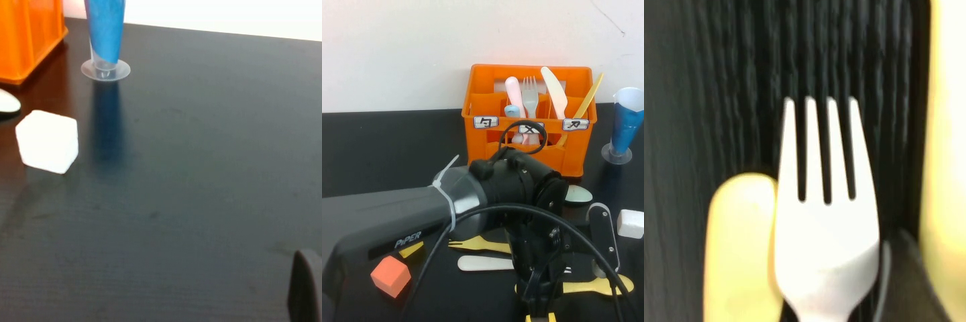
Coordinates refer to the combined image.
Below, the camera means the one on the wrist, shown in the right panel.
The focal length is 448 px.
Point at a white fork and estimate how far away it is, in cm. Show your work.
Pixel: (826, 218)
Endpoints: (777, 209), (877, 209)
Size in the image = 877 - 777 = 100 px
True size ~ 2.5 cm
Distance from the camera = focal length * true size / size in the image = 448 * 2.5 / 100 = 11.2 cm
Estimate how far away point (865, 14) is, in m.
0.11
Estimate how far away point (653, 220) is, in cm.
12.1
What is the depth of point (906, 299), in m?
0.08
